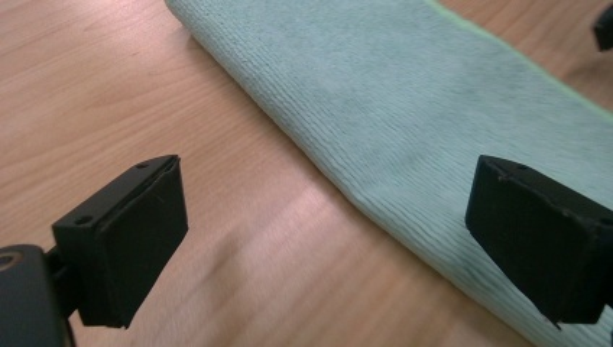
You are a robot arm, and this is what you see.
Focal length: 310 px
**Question:** Distance from camera: which is greater, the surface at (438, 294) or the surface at (594, 138)?
(A) the surface at (438, 294)
(B) the surface at (594, 138)
**Answer:** B

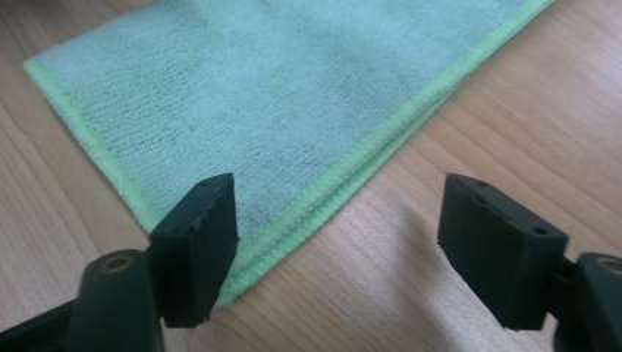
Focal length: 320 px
**Question:** Distance from camera: which is greater, the cloth near (242, 110) or the surface at (503, 238)?
(A) the cloth near (242, 110)
(B) the surface at (503, 238)
**Answer:** A

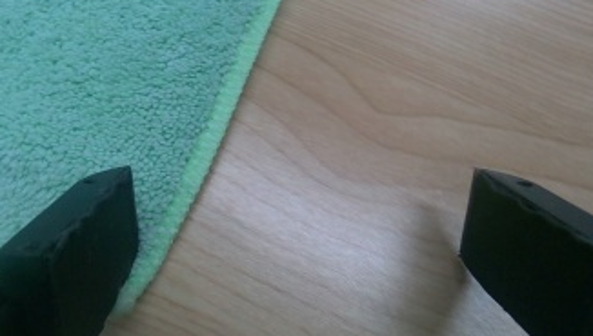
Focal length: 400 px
**Question:** Distance from camera: which is greater, the surface at (224, 49) or the surface at (546, 253)?
(A) the surface at (224, 49)
(B) the surface at (546, 253)
**Answer:** A

